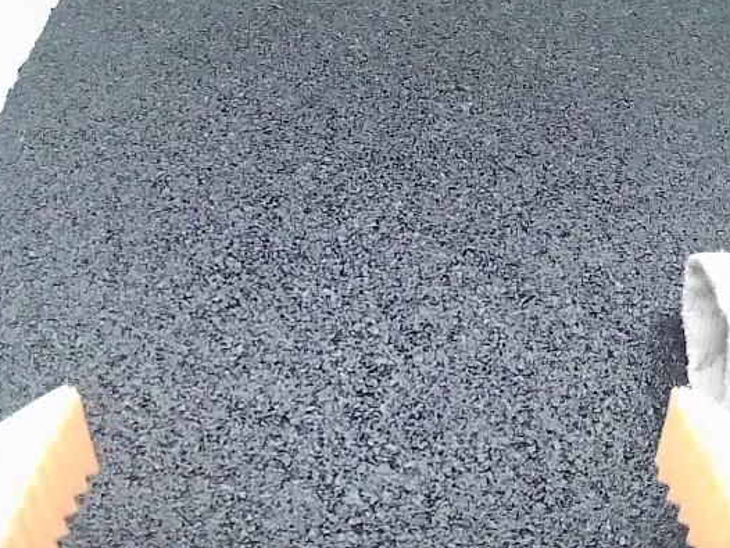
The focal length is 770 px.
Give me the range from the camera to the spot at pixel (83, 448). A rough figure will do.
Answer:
The spot at pixel (83, 448) has a depth from the camera of 11 centimetres.
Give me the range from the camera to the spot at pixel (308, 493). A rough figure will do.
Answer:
The spot at pixel (308, 493) has a depth from the camera of 18 centimetres.
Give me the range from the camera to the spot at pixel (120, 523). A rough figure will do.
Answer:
The spot at pixel (120, 523) has a depth from the camera of 17 centimetres.
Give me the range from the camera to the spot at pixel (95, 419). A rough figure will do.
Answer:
The spot at pixel (95, 419) has a depth from the camera of 19 centimetres.
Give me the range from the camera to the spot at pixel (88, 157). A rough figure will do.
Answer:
The spot at pixel (88, 157) has a depth from the camera of 24 centimetres.
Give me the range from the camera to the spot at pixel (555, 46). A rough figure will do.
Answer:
The spot at pixel (555, 46) has a depth from the camera of 27 centimetres.
